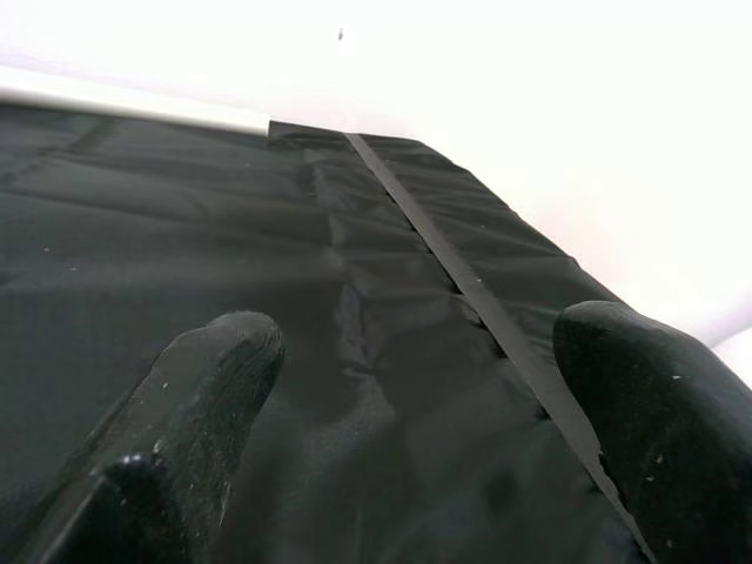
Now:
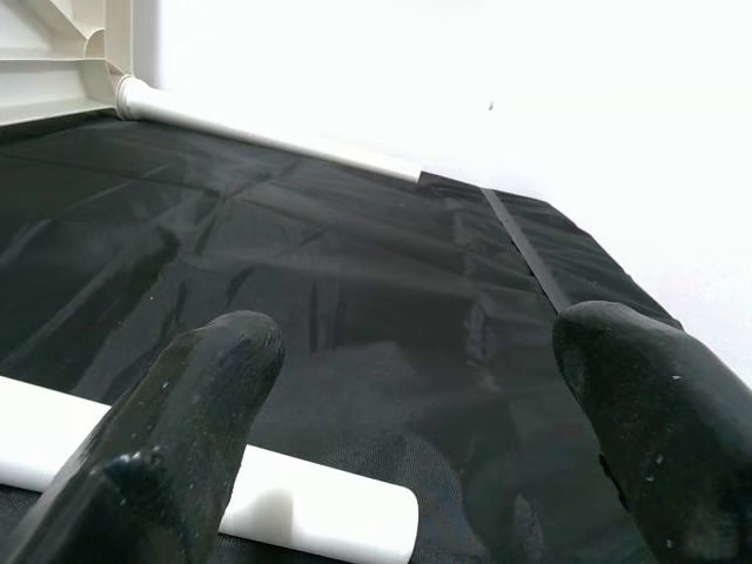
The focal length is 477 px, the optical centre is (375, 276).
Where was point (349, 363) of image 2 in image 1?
hidden
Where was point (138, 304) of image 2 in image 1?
out of view
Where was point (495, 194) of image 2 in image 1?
[361, 138]
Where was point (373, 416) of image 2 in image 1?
hidden
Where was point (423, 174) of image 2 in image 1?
[273, 124]
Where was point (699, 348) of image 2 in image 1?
on the gripper
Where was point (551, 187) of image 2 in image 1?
[421, 123]
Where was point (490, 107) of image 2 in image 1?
[338, 36]
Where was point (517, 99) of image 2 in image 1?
[369, 23]
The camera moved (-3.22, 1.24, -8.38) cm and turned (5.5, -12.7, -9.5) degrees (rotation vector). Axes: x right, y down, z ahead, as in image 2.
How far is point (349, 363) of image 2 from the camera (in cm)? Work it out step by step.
Match in image 1: hidden, so can't triangulate
Depth by eye ≈ 25.8 cm
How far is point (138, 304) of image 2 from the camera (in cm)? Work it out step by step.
Match in image 1: out of view, so can't triangulate
Depth by eye ≈ 25.9 cm
